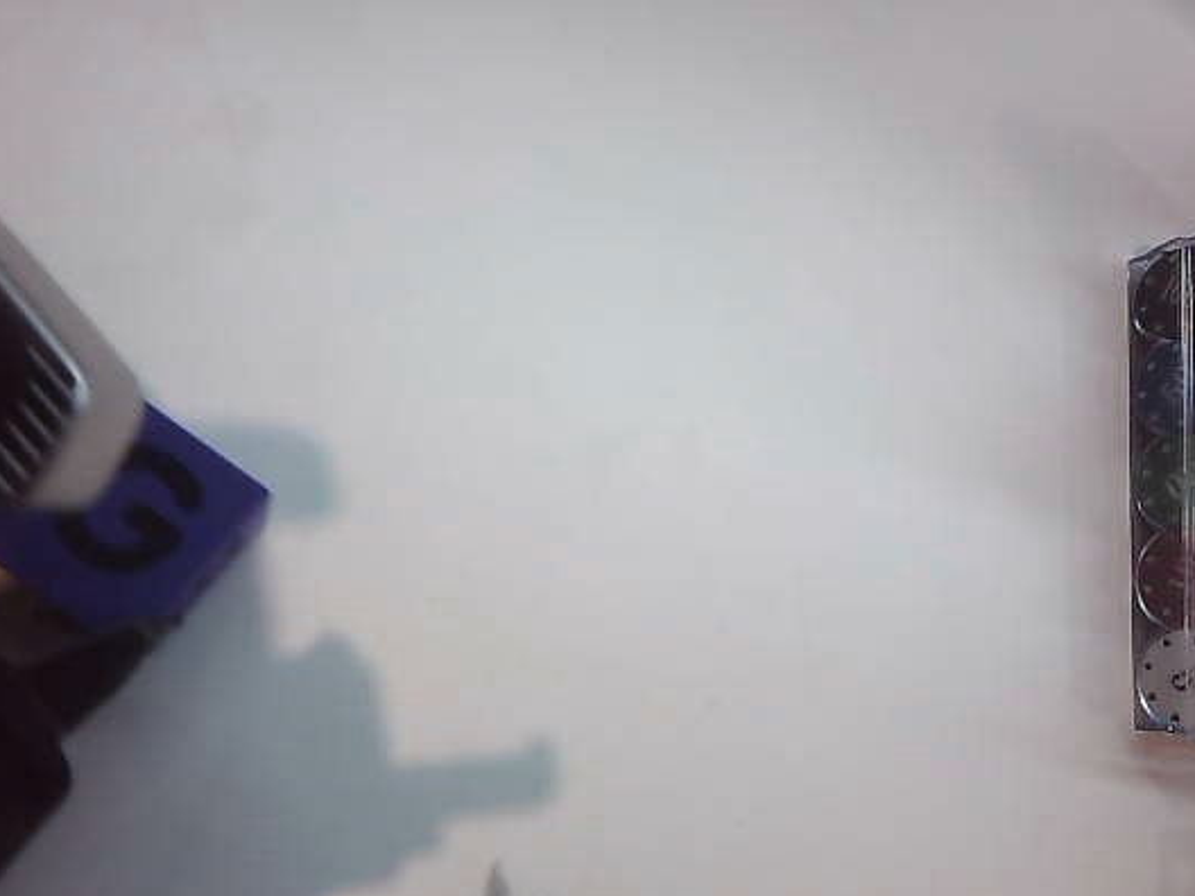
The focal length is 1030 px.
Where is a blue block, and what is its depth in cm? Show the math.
Pixel: (134, 560)
Edges: (48, 599), (173, 424)
Apparent size = sqrt((173 - 48)^2 + (599 - 424)^2) = 215 px
True size: about 4.9 cm
Depth = focal length * true size / apparent size = 1030 * 4.9 / 215 = 23.5 cm
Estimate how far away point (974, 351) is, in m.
0.418
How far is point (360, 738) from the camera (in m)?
0.308
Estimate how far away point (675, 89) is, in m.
0.376
